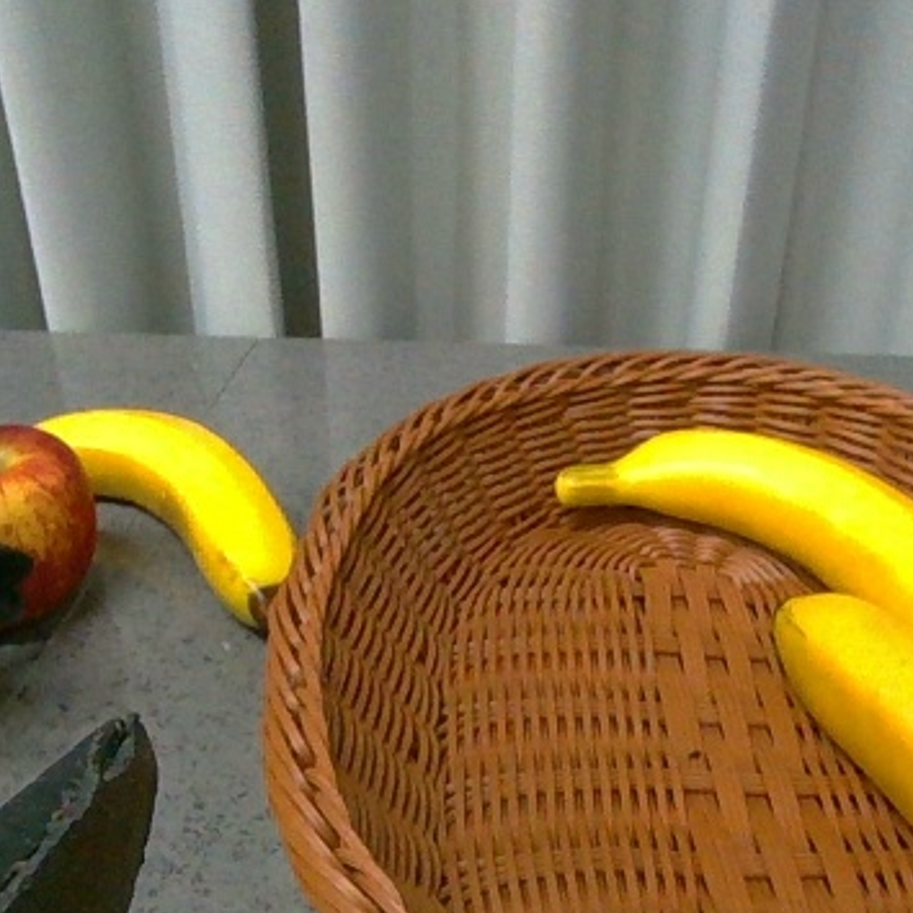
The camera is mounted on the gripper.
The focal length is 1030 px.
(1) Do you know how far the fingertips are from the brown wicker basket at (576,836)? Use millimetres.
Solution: Approx. 194 millimetres.
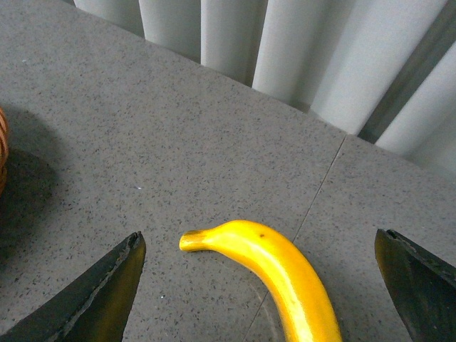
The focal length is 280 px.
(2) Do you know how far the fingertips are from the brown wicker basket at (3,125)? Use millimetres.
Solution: Approx. 246 millimetres.
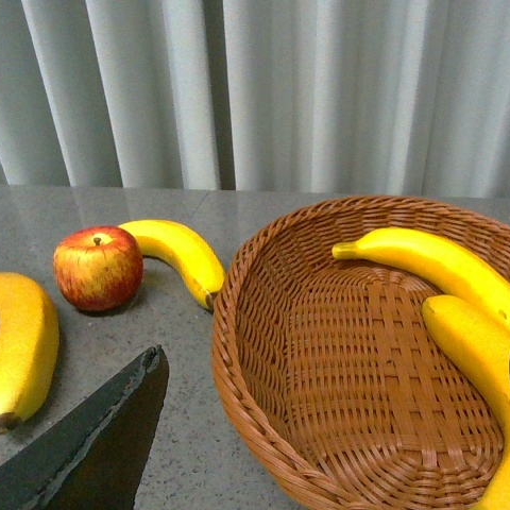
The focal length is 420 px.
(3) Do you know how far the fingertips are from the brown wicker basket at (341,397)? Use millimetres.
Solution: Approx. 193 millimetres.
